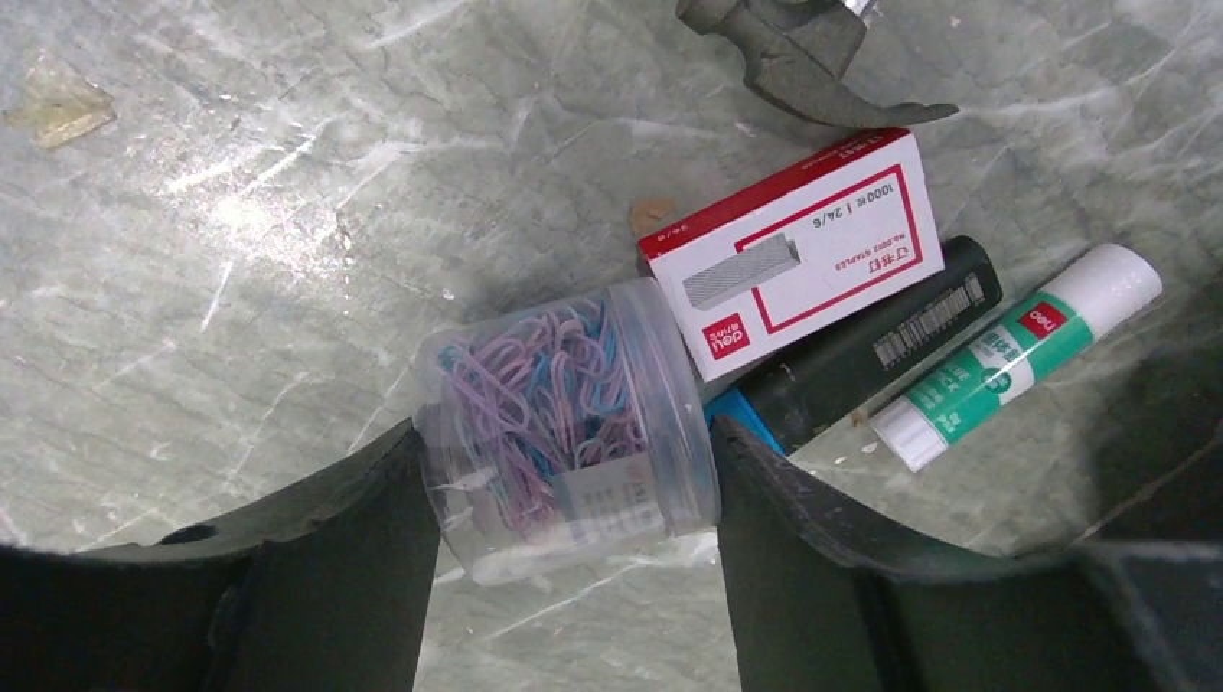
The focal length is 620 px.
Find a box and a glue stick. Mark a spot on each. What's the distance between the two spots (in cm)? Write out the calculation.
Box: pixel (817, 241), depth ≈ 14.9 cm
Glue stick: pixel (1106, 287), depth ≈ 16.2 cm
Gap in the image plane ≈ 8.2 cm
Depth gap = 16.2 - 14.9 = 1.3 cm
Total distance = √(gap in the image plane² + depth gap²) = √(8.2² + 1.3²) = 8.3 cm
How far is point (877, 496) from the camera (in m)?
0.206
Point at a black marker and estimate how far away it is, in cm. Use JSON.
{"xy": [829, 371], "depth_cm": 16.5}
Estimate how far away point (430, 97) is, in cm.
13.8
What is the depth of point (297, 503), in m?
0.087
